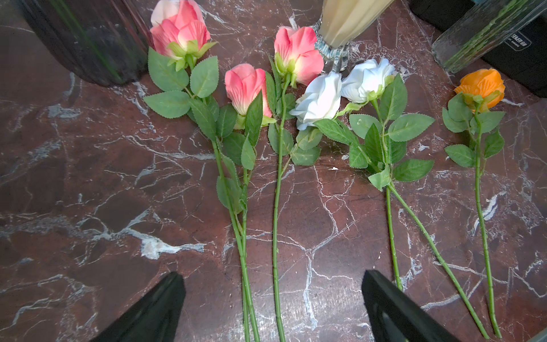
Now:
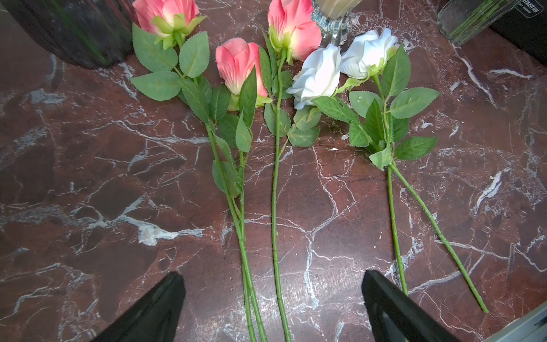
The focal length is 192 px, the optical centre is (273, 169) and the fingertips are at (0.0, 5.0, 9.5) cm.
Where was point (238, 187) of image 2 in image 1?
[242, 204]
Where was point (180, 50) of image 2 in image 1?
[191, 72]
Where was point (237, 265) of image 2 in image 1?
[237, 282]
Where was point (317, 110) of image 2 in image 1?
[319, 131]
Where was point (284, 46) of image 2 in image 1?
[288, 71]
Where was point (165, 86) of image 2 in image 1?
[176, 104]
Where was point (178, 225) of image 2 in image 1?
[180, 239]
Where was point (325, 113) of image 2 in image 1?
[326, 135]
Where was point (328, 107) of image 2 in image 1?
[329, 129]
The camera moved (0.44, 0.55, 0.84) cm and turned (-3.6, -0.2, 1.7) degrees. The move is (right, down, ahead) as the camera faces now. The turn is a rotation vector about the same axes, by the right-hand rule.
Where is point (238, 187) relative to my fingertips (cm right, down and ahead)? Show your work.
In image 1: (242, 204)
Lens distortion: small
Corrected for the turn = (242, 204) rotated by (3.6, 0.2, -1.7) degrees = (244, 193)
Parallax in x = 244 - 238 = 6 px, too small to triangulate
Depth ~ 20.0 cm
Right of the camera ~ -3.6 cm
Down from the camera ~ 1.7 cm
Offset = (right, down, depth) - fingertips = (-3.6, 1.7, 20.0) - (0.0, 5.0, 9.5) = (-3.6, -3.3, 10.5) cm
If I closed now, would that point be between the fingertips? no
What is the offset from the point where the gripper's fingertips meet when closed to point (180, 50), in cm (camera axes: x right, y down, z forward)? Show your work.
In image 1: (191, 72)
Lens distortion: small
Corrected for the turn = (191, 72) rotated by (3.6, 0.2, -1.7) degrees = (186, 59)
Parallax in y = 59 - 50 = 9 px, too small to triangulate
Depth ~ 23.6 cm
Right of the camera ~ -11.4 cm
Down from the camera ~ -13.8 cm
Offset = (right, down, depth) - fingertips = (-11.4, -13.8, 23.6) - (0.0, 5.0, 9.5) = (-11.4, -18.8, 14.1) cm
If I closed now, would that point be between the fingertips? no
